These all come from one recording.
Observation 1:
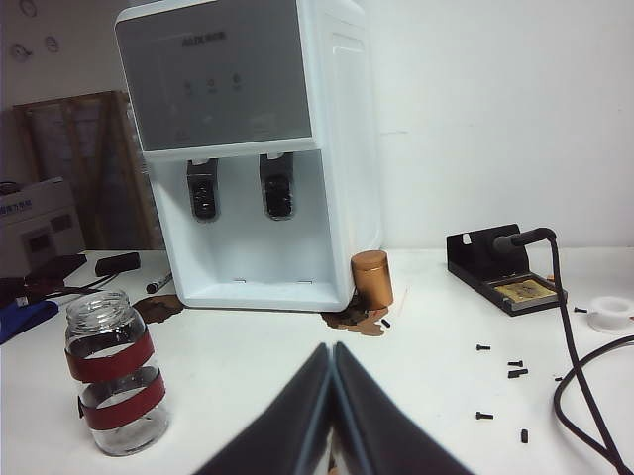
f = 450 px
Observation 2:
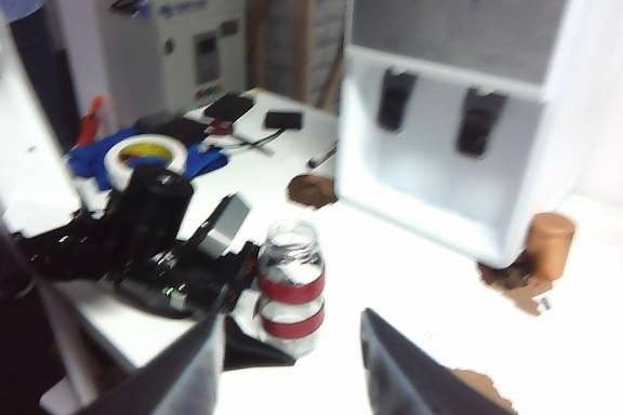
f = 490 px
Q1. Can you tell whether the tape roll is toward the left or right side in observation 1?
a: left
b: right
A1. b

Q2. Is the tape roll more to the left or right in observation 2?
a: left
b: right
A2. a

